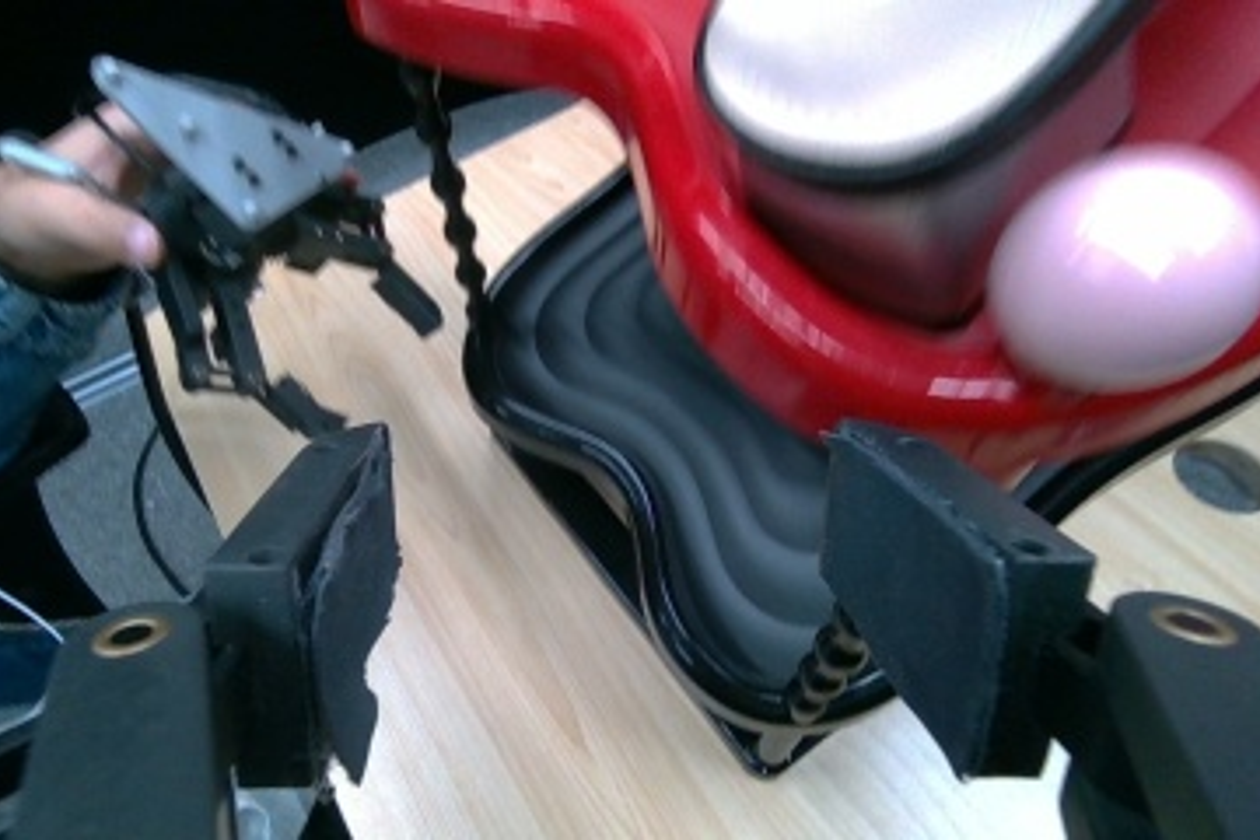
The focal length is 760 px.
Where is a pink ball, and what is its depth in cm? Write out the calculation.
Location: (1135, 271)
Edges: (1089, 161), (1184, 376)
Size in pixels = sqrt((1184 - 1089)^2 + (376 - 161)^2) = 235 px
Physical size ≈ 3.1 cm
Distance from the camera = focal length * physical size / size in pixels = 760 * 3.1 / 235 = 10.0 cm
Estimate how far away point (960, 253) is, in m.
0.12
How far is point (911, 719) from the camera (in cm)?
38.2
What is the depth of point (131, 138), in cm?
32.8
